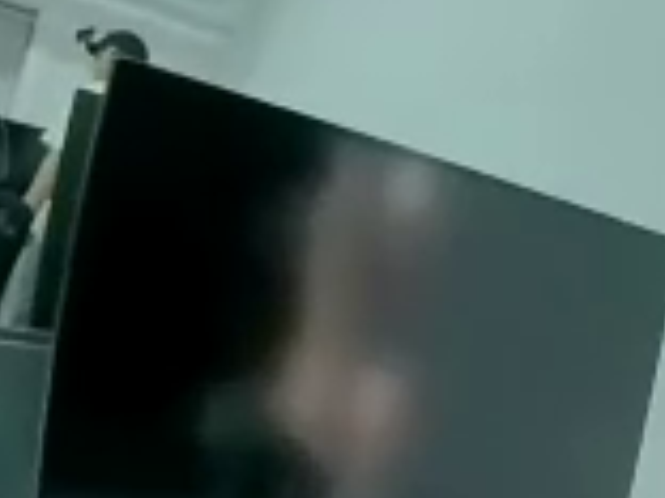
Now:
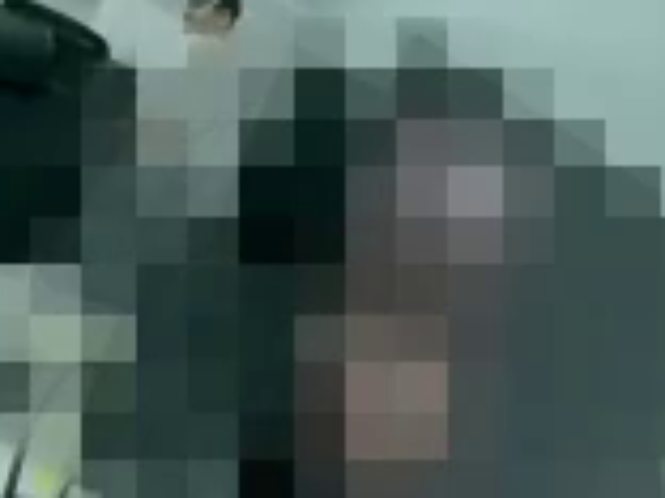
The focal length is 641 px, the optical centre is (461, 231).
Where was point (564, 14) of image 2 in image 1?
[465, 0]
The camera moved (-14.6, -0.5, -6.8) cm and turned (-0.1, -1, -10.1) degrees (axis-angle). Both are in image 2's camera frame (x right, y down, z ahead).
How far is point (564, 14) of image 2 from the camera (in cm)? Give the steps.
Match in image 1: (465, 0)
Lens distortion: too large to triangulate
Depth ≈ 182.5 cm
